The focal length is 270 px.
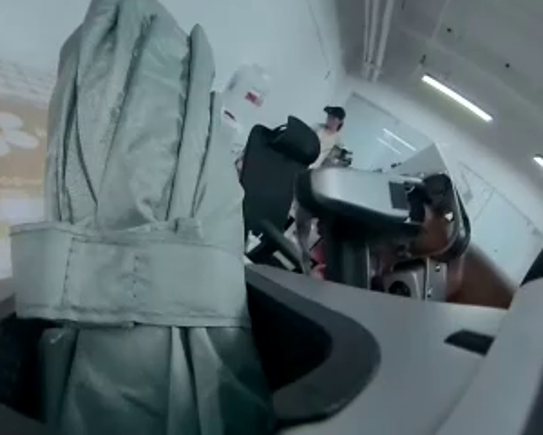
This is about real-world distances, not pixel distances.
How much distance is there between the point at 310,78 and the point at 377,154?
2.210 m

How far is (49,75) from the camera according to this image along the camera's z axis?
0.646 metres

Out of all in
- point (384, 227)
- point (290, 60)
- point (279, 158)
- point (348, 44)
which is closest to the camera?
point (384, 227)

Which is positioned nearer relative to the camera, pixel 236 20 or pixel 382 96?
pixel 236 20

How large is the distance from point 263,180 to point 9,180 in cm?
105.7

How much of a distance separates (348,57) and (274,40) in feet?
9.650

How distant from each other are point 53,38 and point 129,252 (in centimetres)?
107.9

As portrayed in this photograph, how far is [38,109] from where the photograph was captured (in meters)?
0.448

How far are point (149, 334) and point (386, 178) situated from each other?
17.9cm

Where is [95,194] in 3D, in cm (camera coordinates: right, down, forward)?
(-5.5, -0.5, 7.5)

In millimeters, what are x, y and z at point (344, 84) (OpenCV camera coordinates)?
(1446, -2254, 4826)

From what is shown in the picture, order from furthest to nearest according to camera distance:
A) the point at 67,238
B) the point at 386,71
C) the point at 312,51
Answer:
the point at 386,71 → the point at 312,51 → the point at 67,238

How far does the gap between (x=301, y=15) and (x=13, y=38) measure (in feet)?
7.776

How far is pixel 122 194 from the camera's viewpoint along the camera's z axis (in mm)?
78

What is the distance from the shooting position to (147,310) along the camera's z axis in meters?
0.074

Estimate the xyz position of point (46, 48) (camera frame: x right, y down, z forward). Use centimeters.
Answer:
(-76.2, -57.8, 60.9)

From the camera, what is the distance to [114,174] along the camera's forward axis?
0.078 meters

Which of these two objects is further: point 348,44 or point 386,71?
point 386,71

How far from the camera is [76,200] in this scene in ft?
0.238

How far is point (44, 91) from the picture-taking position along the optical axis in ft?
1.735

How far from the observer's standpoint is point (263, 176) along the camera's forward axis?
125.7cm

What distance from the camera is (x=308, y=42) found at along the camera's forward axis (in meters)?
2.674

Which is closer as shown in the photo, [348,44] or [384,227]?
[384,227]
